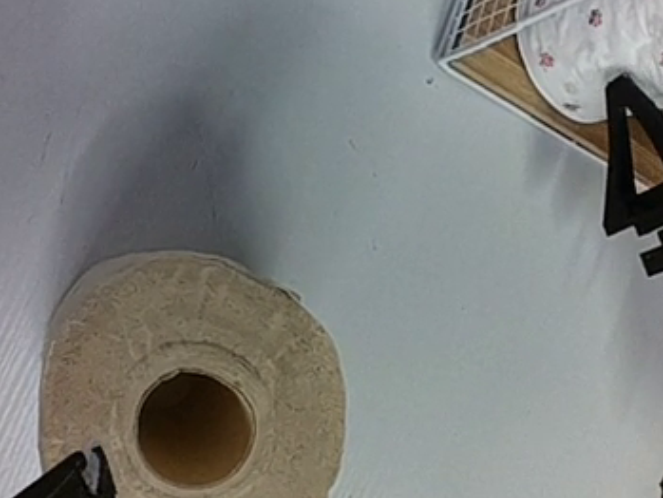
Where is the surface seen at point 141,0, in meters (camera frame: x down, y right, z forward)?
(-0.121, -0.097, 0.297)

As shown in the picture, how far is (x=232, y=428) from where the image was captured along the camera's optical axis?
0.22 metres

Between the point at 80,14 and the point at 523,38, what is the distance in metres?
0.25

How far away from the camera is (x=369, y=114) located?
0.34 meters

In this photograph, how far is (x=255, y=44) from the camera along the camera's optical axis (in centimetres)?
31.9

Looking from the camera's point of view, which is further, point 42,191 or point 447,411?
point 447,411

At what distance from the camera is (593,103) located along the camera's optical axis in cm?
34.3

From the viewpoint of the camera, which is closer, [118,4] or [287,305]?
[287,305]

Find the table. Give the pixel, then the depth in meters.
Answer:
(181, 6), 0.305 meters

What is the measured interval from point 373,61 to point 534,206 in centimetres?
13.3

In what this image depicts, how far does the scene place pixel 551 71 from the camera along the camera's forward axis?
34.3 cm

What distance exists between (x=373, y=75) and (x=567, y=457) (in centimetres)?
27.3

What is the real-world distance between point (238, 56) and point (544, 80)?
176 mm

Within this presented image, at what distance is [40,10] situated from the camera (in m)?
0.28

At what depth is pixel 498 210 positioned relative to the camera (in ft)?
1.22

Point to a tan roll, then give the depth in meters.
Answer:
[190, 415], 0.225 meters

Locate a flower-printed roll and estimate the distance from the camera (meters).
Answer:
(637, 6), 0.269 meters

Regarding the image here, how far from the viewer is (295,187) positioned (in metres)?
0.33

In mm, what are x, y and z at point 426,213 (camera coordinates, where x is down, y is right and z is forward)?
(-19, 52, 355)

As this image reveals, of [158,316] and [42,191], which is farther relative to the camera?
[42,191]
